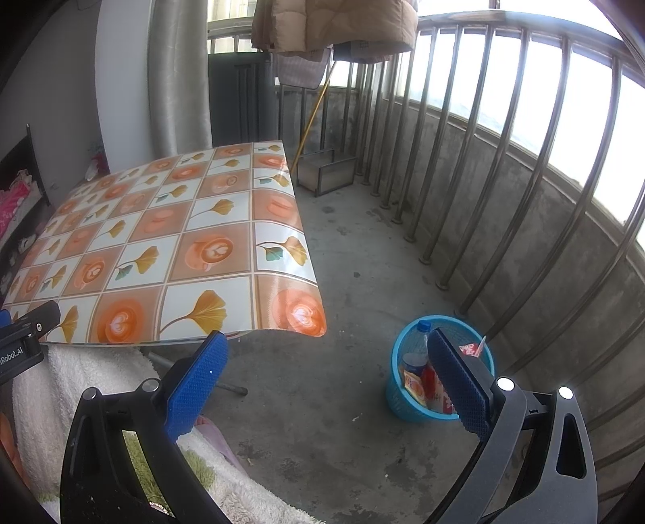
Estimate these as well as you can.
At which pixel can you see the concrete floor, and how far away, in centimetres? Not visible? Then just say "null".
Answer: (355, 250), 98.9 cm
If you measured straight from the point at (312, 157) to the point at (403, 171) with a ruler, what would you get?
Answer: About 58.4 cm, straight-line.
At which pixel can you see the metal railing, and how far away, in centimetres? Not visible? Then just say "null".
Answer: (495, 170), 55.2 cm
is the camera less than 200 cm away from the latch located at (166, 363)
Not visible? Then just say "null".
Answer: null
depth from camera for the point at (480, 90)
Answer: Roughly 49.8 cm from the viewpoint.
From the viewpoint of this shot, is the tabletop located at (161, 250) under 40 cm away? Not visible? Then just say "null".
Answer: Yes.
